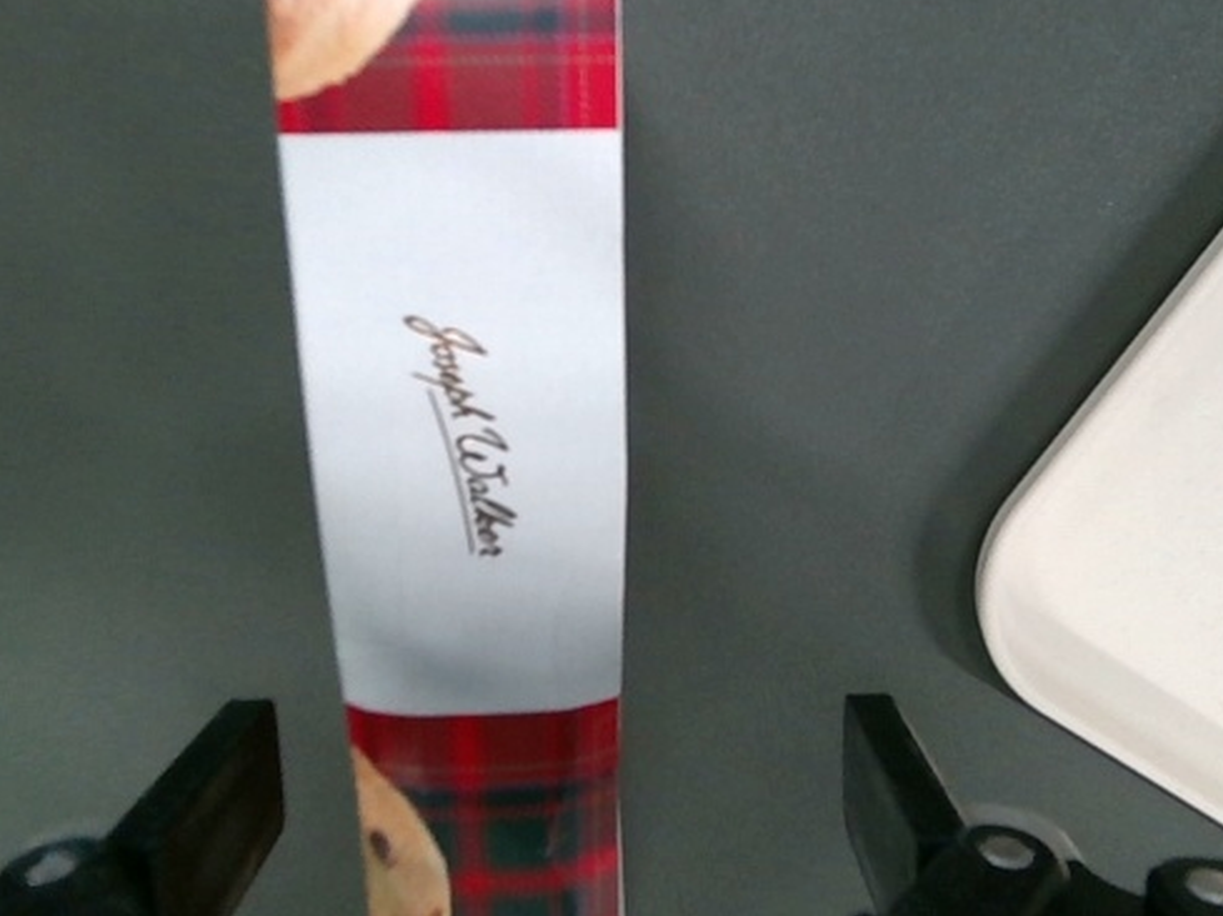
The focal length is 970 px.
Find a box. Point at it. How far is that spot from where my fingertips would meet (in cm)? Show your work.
Where the fingertips would meet: at (552, 699), depth ~ 16.3 cm
Box: at (448, 88), depth ~ 10.6 cm
Forward = object depth - fingertip depth = 10.6 - 16.3 = -5.7 cm
Right of the fingertips ~ -0.7 cm
Down from the fingertips ~ -8.5 cm
Distance = sqrt(forward**2 + right**2 + down**2) = sqrt((-5.7)**2 + (-0.7)**2 + (-8.5)**2) = 10.3 cm
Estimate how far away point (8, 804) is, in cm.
22.3
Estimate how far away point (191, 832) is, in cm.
12.0
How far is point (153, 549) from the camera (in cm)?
20.9
